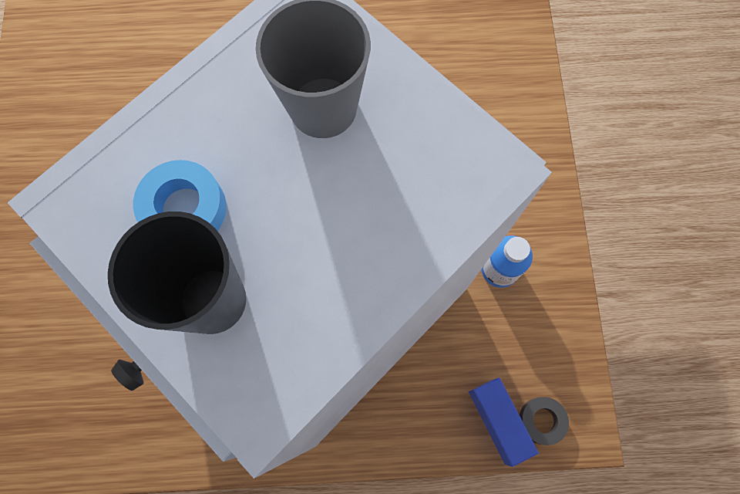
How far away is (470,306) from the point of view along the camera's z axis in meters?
0.831

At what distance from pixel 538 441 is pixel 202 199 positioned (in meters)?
0.560

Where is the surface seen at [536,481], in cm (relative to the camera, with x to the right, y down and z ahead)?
(38.5, 54.0, 136.5)

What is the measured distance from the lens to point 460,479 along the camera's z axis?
1367 mm

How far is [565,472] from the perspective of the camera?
1.370 m

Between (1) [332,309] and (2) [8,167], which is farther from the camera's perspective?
(2) [8,167]

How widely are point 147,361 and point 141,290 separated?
9.0 cm

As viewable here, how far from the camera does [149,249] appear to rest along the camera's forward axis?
352mm

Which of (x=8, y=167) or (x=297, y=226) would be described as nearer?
(x=297, y=226)

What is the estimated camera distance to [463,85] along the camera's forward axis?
92.7 centimetres

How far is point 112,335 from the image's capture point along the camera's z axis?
0.425 meters

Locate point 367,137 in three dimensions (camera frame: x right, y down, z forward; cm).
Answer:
(-0.2, -8.3, 44.7)

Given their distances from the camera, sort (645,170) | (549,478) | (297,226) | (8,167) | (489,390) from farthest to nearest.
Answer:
1. (645,170)
2. (549,478)
3. (8,167)
4. (489,390)
5. (297,226)

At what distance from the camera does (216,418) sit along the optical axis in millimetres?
391

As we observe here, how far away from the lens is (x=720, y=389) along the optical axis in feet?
4.655

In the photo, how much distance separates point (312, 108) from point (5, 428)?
688 millimetres

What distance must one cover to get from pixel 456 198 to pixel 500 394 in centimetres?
40.2

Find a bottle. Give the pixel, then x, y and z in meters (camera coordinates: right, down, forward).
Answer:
(508,262), at (0.176, 0.019, 0.753)
